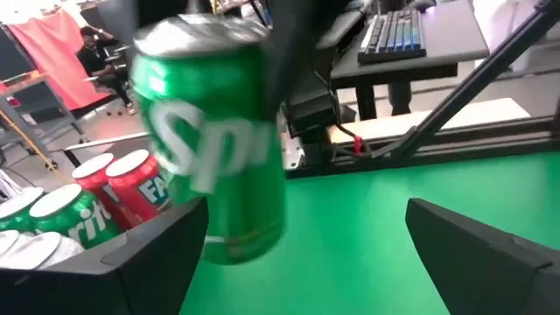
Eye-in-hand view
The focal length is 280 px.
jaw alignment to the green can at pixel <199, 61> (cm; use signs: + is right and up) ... [-3.9, 5.4]
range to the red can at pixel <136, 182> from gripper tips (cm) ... 29.3
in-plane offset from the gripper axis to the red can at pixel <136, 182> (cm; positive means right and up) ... [-18.5, -8.5]
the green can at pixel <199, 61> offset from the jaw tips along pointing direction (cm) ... 0.6
